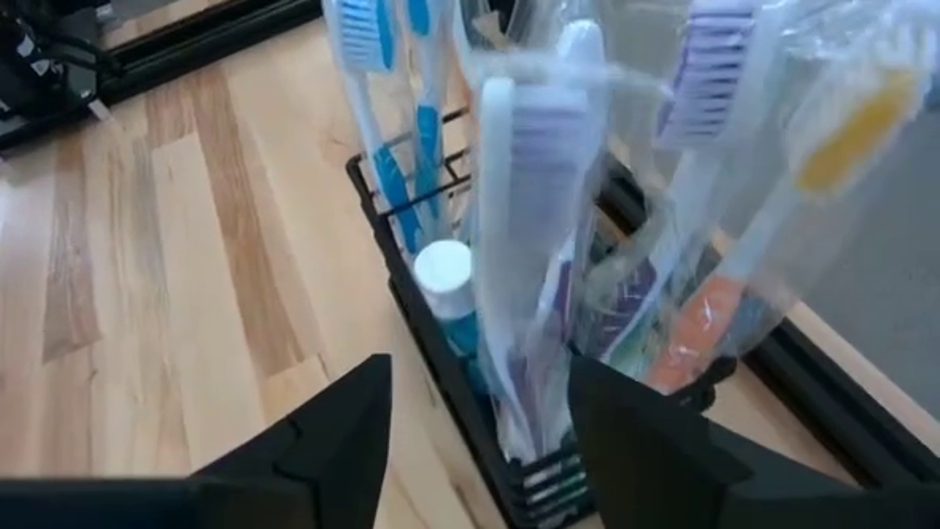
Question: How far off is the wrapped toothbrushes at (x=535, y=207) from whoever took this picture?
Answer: Around 4.4 inches.

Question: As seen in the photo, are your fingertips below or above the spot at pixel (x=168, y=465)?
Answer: Above.

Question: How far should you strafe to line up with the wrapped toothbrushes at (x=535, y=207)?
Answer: Right by 0.5 inches.

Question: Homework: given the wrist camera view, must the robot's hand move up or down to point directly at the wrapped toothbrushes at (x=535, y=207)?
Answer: Up.

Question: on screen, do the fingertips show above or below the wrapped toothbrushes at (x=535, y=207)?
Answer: Below.

